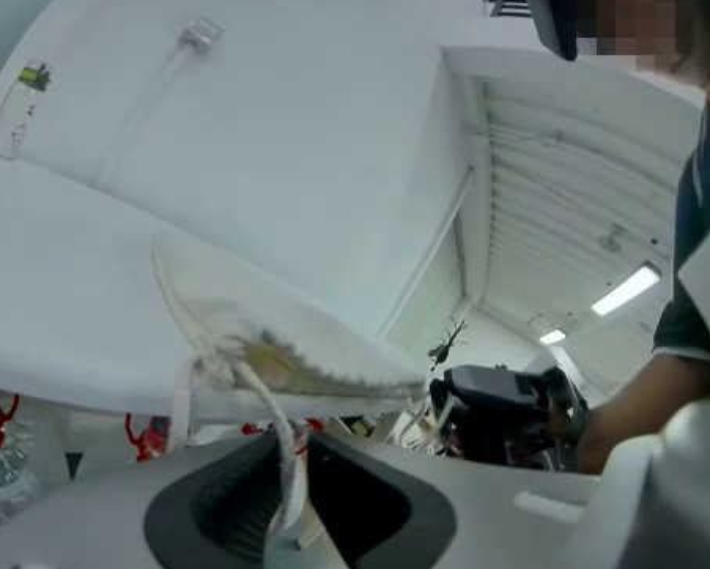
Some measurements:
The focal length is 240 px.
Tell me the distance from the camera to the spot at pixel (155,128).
I'd estimate 0.41 m.
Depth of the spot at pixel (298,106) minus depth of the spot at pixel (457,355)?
Approximately -4.95 m.
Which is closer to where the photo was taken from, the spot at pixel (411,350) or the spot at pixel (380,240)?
Closer: the spot at pixel (380,240)
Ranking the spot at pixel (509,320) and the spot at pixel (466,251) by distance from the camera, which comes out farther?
That's the spot at pixel (509,320).
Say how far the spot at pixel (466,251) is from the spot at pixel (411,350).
I'd say 1.82 m.
